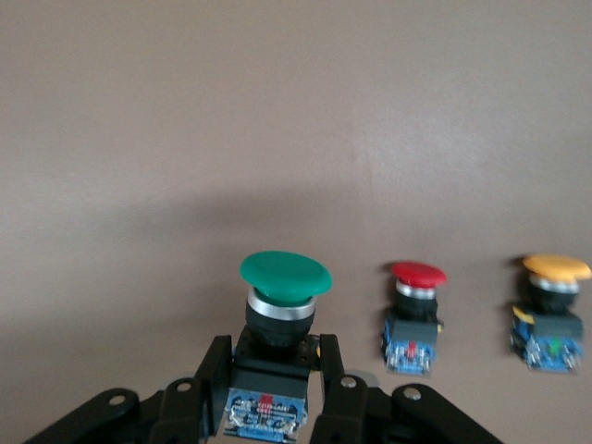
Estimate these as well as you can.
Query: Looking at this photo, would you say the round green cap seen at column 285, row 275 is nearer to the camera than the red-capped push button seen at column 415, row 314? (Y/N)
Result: Y
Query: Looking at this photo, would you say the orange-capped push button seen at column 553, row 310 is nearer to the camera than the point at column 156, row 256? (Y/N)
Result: Y
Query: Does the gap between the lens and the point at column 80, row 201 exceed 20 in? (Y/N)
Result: N
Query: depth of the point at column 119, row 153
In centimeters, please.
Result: 28.7 cm
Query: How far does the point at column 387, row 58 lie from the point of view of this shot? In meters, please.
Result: 0.261 m
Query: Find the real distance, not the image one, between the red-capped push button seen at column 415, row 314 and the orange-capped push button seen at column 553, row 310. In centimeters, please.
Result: 9.5 cm
